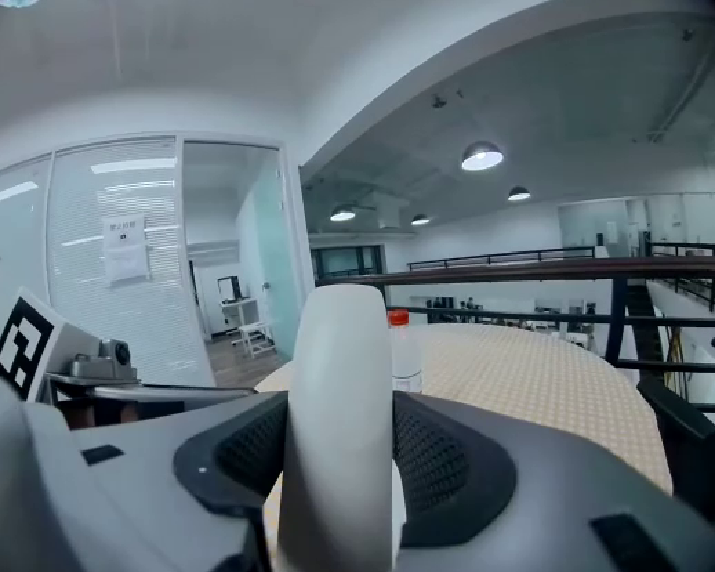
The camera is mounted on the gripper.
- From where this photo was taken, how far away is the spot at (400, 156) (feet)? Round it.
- About 12 ft
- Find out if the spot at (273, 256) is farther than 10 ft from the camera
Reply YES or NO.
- NO
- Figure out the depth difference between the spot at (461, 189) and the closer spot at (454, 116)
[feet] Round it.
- About 7 ft
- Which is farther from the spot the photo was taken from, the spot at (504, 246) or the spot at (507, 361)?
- The spot at (504, 246)
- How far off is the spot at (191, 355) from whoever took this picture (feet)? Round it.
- About 4 ft
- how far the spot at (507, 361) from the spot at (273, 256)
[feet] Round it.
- About 7 ft
